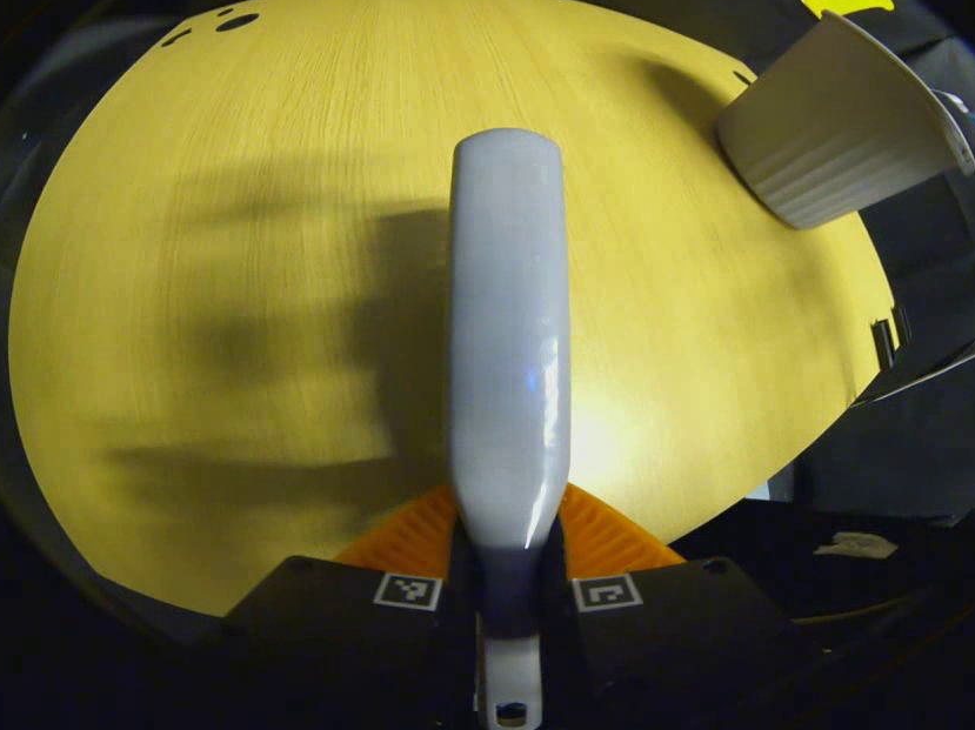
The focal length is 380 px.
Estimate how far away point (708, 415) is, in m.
0.223
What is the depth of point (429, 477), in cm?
16.2
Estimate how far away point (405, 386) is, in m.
0.171
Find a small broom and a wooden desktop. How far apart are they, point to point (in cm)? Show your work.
Small broom: pixel (508, 330), depth ≈ 9.9 cm
Wooden desktop: pixel (253, 235), depth ≈ 16.4 cm
Gap across the image ≈ 14.7 cm
Depth gap = 16.4 - 9.9 = 6.5 cm
Straight-line distance = sqrt(gap across the image^2 + depth gap^2) = sqrt(14.7^2 + 6.5^2) = 16.1 cm
